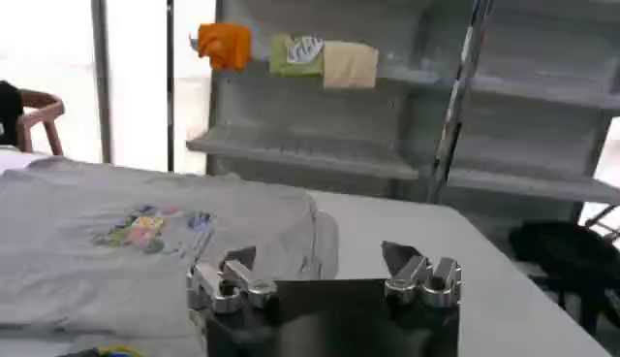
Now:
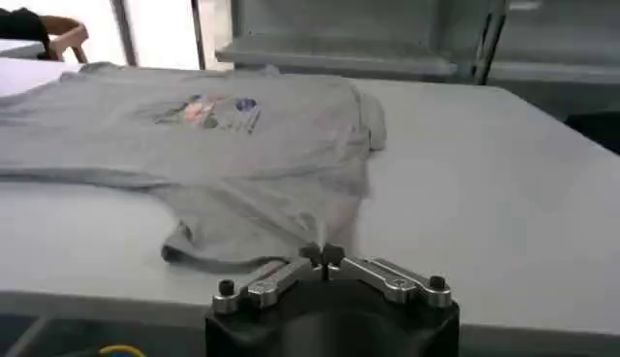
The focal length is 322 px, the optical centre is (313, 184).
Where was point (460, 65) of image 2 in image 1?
[422, 170]
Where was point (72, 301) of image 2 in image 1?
out of view
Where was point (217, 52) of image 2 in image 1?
[188, 143]
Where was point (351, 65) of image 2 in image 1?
[319, 164]
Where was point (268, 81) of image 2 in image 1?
[229, 189]
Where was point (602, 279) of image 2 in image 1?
out of view
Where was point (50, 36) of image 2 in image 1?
[26, 109]
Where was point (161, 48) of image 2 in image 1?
[137, 128]
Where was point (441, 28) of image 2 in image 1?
[404, 134]
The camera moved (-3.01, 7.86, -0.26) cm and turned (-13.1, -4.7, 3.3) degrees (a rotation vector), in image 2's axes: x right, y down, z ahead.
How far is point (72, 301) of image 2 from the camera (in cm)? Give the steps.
Same point in image 1: out of view, so can't triangulate
Depth by eye ~ 20.5 cm
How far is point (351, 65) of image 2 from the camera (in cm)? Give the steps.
Same point in image 1: (319, 164)
Lens distortion: small
Corrected for the turn = (319, 164) rotated by (13.1, 4.7, -3.3) degrees = (343, 86)
Parallax in y = 86 - 65 = 21 px
Pixels from centre = 86 - 184 = -98 px
Depth = (focal length * move down - pixels from centre * move ahead) / parallax = (322 * 7.86 - (-98) * (-0.26)) / 21 = (2530.92 - 25.48) / 21 = 2505.44 / 21 = 119.3 cm
